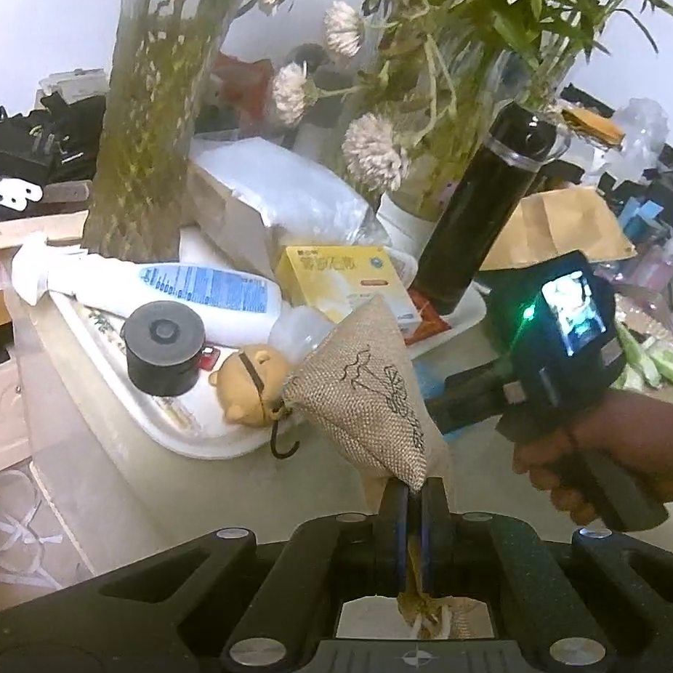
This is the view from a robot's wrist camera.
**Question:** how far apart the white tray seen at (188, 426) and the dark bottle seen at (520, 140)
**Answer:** 37.6 cm

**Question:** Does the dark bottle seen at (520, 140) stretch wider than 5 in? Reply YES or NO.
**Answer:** NO

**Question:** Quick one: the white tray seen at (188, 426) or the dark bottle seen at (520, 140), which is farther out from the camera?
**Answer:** the dark bottle

